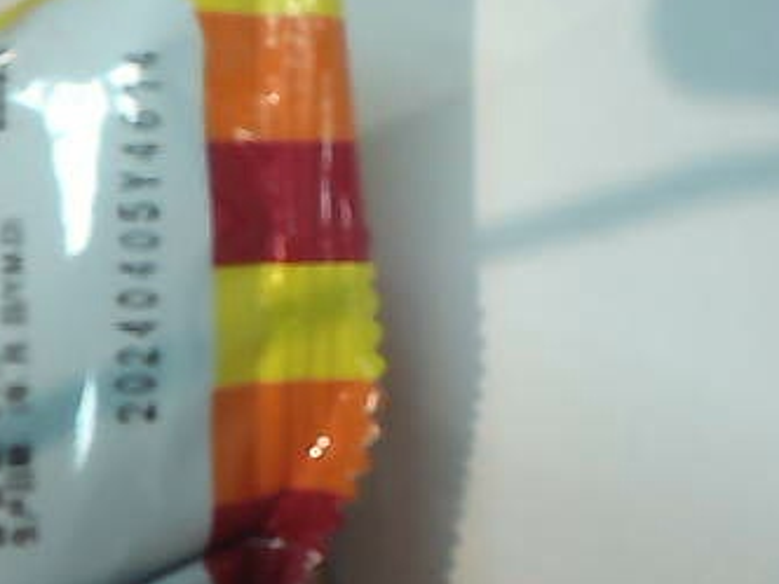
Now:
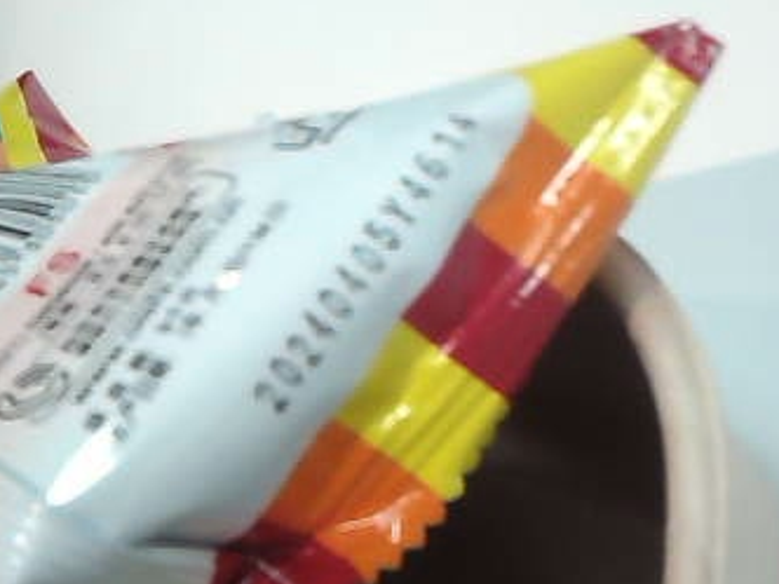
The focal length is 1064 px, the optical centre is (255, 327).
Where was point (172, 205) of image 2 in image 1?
moved
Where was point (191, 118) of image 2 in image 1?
out of view
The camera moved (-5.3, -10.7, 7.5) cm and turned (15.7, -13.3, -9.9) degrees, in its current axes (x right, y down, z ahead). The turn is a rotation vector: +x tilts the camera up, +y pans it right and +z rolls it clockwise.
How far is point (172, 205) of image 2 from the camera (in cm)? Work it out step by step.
In image 1: it moved, so can't triangulate
Depth ~ 10.3 cm
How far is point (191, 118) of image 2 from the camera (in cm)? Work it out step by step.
In image 1: out of view, so can't triangulate
Depth ~ 32.8 cm
